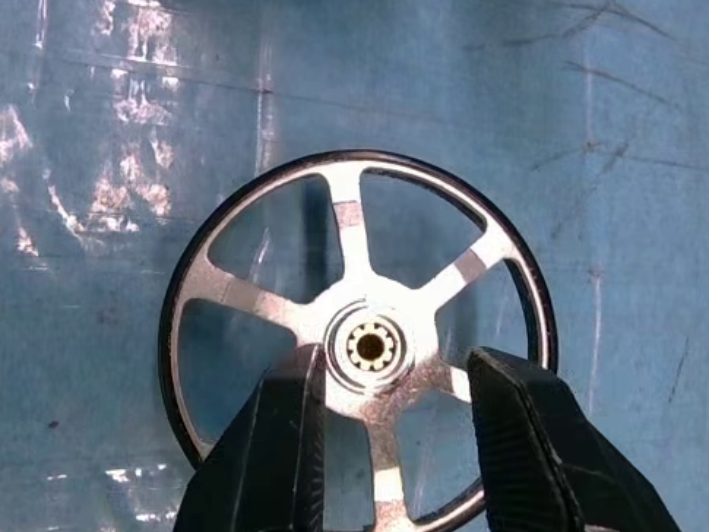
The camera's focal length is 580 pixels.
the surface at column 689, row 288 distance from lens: 19.4 centimetres.
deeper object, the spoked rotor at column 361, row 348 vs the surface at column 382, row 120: The surface at column 382, row 120.
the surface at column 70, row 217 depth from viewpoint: 11.5 centimetres.
